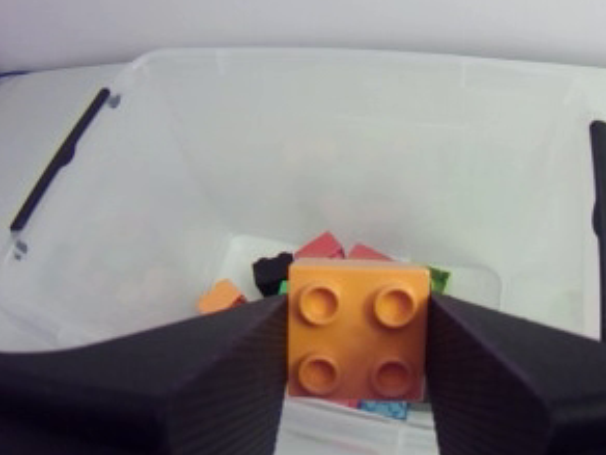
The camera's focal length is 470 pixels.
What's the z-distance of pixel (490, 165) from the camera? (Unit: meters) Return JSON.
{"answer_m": 0.258}
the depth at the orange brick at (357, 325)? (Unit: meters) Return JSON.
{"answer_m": 0.095}
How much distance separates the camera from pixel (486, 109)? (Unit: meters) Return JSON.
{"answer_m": 0.230}
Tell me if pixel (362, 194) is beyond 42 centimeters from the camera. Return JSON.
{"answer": false}
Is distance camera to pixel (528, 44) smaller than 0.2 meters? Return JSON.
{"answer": false}
